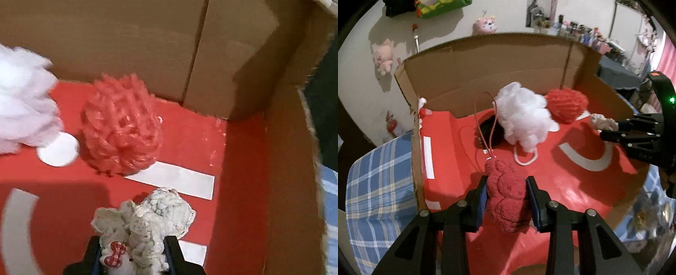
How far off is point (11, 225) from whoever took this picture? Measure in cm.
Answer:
about 13 cm
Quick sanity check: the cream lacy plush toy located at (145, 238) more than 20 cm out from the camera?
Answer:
no
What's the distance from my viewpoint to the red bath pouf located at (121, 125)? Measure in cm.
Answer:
about 13 cm
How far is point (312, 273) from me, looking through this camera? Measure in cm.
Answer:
about 8 cm
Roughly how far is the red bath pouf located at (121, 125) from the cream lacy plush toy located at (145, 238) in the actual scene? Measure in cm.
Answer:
about 6 cm
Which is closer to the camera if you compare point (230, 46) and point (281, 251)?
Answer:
point (281, 251)
